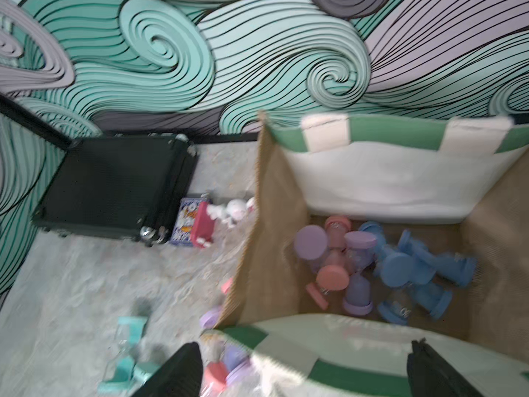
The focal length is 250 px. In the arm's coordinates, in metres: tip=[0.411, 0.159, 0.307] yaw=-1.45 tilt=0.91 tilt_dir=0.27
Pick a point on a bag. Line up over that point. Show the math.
Bag: pixel (382, 181)
Going straight down, the gripper lands at: (325, 349)
Error right in the image: about 0.067 m
Error up in the image: about 0.159 m
Image right, in the arm's axes = (cos(yaw), sin(yaw)) = (cos(-1.45), sin(-1.45)) = (0.121, -0.993)
Image up, in the arm's axes = (-sin(yaw), cos(yaw)) = (0.993, 0.121)
Move = error right * image right + error up * image up = 0.067 * (0.121, -0.993) + 0.159 * (0.993, 0.121) = (0.166, -0.047) m
Target = tip + move = (0.411, 0.159) + (0.166, -0.047) = (0.577, 0.112) m
Length of the move = sqrt(0.166^2 + (-0.047)^2) = 0.173 m
Lined up before moving (within 0.02 m)? 0.173 >= 0.02, so no
